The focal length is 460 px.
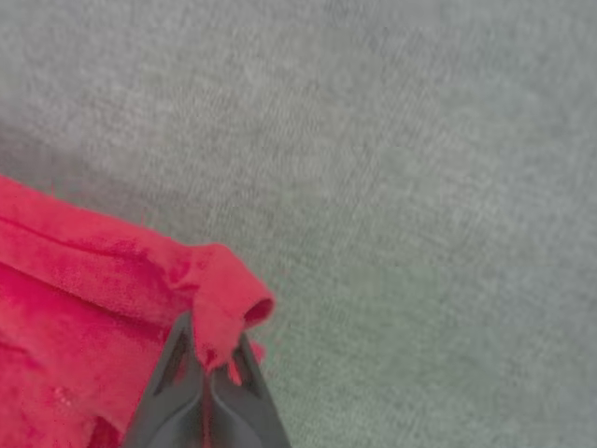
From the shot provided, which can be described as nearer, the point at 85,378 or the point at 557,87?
the point at 85,378

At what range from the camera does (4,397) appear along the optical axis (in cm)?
12.0

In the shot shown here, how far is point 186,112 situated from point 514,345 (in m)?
0.12

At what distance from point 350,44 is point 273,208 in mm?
56

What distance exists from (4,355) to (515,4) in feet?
0.62

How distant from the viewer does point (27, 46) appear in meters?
0.13

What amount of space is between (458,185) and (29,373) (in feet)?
0.46

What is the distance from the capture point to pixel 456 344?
0.15m

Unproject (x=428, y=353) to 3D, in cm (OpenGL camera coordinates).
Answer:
(3.8, -3.9, -14.9)

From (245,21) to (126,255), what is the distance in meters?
0.08

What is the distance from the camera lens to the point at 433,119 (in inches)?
6.03

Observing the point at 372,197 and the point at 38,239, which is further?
the point at 372,197

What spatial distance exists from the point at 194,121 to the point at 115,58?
0.03m

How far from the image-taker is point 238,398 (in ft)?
0.24

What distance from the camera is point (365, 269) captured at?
5.76 inches

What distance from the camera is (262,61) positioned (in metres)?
0.14

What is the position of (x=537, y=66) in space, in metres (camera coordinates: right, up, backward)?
(0.072, 0.048, -0.161)

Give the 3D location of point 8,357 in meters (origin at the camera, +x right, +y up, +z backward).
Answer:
(-0.084, -0.039, -0.120)

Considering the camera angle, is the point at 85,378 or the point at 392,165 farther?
the point at 392,165

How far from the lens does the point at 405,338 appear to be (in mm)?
147

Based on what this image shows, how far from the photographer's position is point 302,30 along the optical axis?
0.482ft
